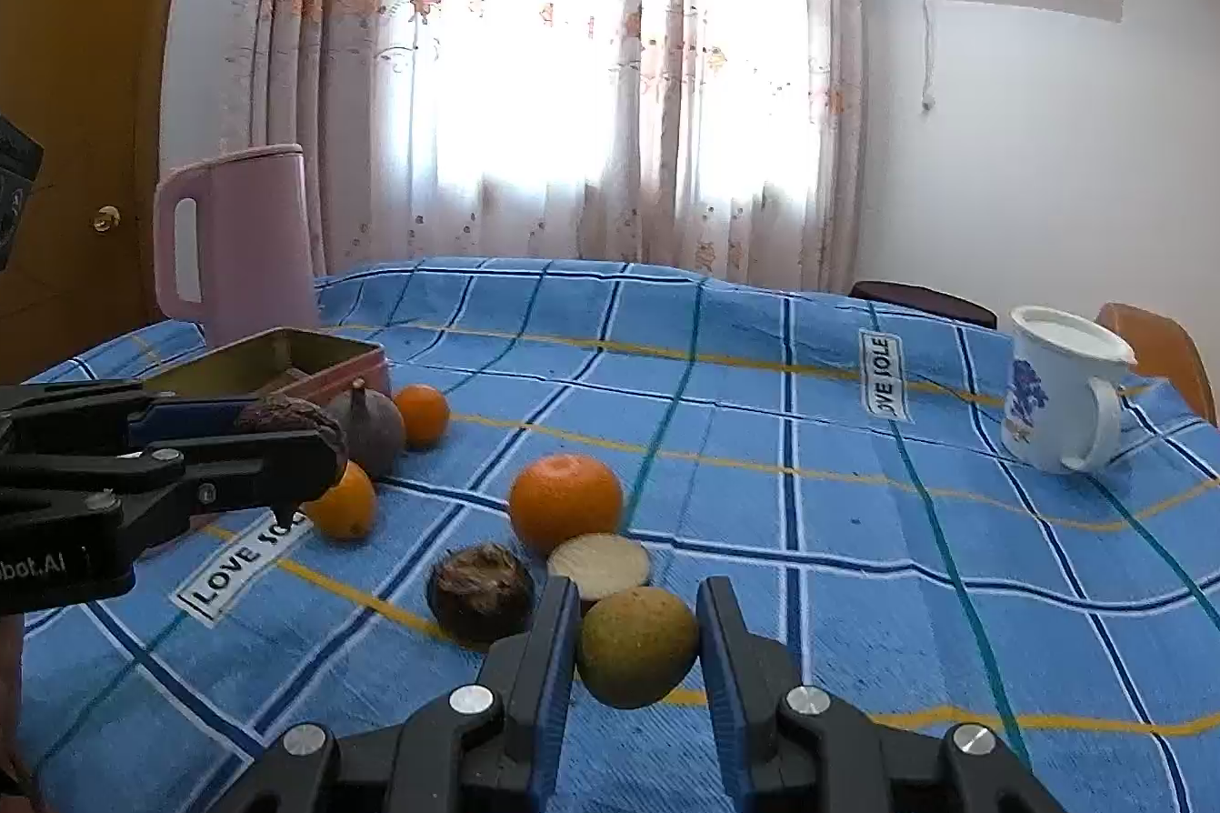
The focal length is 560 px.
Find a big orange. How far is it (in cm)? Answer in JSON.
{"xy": [563, 497], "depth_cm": 21.6}
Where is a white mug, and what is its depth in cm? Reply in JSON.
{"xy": [1063, 403], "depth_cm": 28.6}
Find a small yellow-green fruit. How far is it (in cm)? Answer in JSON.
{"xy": [638, 637], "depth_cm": 10.5}
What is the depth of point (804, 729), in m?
0.071
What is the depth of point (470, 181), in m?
1.190
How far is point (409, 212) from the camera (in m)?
1.097
